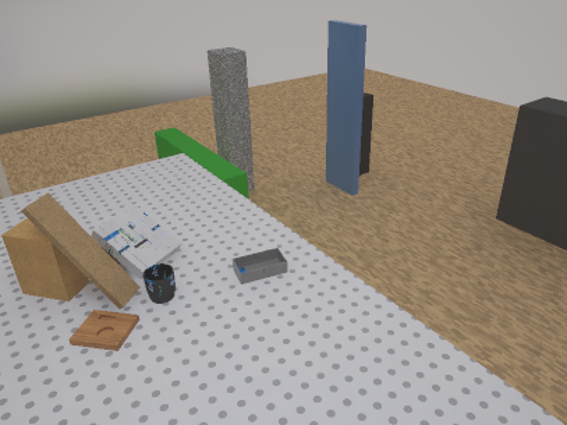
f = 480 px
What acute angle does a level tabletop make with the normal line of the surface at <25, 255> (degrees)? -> 0
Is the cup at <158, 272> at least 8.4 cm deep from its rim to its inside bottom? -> no
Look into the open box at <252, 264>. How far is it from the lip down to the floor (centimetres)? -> 2.6
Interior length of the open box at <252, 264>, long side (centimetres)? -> 10.2
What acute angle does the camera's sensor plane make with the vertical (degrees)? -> 29
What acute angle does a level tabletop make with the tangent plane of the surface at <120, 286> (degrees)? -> 52
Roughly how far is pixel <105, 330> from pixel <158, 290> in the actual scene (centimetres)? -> 11.6
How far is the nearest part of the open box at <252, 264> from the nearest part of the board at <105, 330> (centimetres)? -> 20.8
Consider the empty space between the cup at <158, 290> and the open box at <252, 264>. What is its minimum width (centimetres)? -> 12.7
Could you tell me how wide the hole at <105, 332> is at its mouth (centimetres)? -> 3.0
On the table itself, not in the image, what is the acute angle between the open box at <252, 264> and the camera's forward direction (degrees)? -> 70
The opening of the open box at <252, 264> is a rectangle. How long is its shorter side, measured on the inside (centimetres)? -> 5.6
